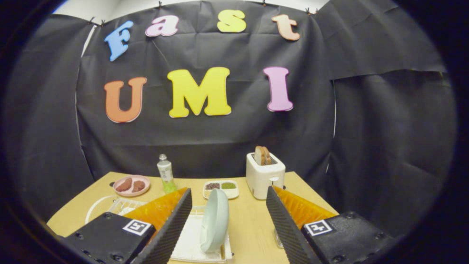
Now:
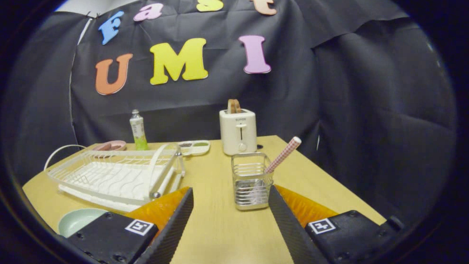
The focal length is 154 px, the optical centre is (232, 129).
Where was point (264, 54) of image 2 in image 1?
[288, 89]
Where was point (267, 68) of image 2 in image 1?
[290, 106]
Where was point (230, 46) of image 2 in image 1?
[254, 79]
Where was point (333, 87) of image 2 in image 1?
[347, 125]
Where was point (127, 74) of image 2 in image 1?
[142, 102]
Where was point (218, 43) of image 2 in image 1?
[242, 73]
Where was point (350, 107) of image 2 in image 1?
[361, 147]
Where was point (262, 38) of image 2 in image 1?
[286, 70]
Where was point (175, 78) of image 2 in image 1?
[196, 112]
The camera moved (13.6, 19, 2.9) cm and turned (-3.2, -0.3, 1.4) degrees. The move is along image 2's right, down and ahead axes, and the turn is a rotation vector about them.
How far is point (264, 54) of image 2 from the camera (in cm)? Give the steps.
Same point in image 1: (288, 89)
Lens distortion: too large to triangulate
Depth ≈ 82.7 cm
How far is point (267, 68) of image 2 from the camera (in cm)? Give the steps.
Same point in image 1: (290, 106)
Lens distortion: too large to triangulate
Depth ≈ 84.5 cm
